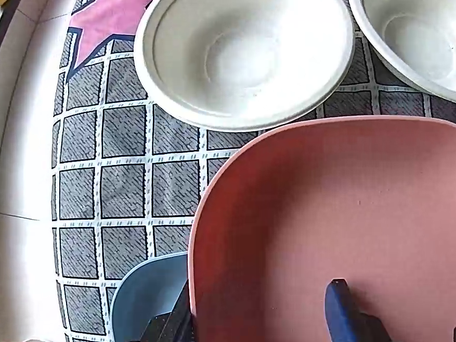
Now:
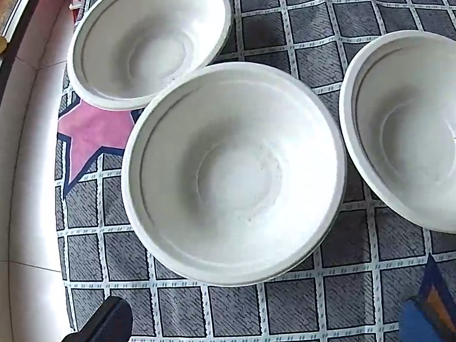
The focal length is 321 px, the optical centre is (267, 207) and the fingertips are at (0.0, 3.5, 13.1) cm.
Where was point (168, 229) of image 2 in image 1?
[177, 89]
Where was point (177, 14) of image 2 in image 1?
out of view
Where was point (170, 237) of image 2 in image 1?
[179, 94]
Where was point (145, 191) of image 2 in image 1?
[157, 57]
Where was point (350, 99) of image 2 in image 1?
out of view
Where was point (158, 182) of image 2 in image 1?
[169, 51]
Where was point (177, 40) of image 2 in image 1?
out of view
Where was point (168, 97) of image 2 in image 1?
out of view
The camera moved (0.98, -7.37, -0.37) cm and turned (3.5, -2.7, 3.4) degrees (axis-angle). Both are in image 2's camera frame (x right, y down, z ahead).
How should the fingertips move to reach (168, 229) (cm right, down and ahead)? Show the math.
Match in image 1: (177, 89)
Lens distortion: too large to triangulate
Depth: about 19.6 cm
Right of the camera: about -6.3 cm
Down from the camera: about 1.4 cm
From the fingertips = (right, down, depth) - fingertips = (-6.3, 1.4, 19.6) - (0.0, 3.5, 13.1) = (-6.3, -2.1, 6.5) cm
Between the fingers? no
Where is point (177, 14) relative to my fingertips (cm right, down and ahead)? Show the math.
Match in image 1: out of view, so can't triangulate
Depth: about 23.2 cm
Right of the camera: about -7.7 cm
Down from the camera: about -16.5 cm
From the fingertips = (right, down, depth) - fingertips = (-7.7, -16.5, 23.2) - (0.0, 3.5, 13.1) = (-7.7, -20.0, 10.1) cm
Between the fingers? no
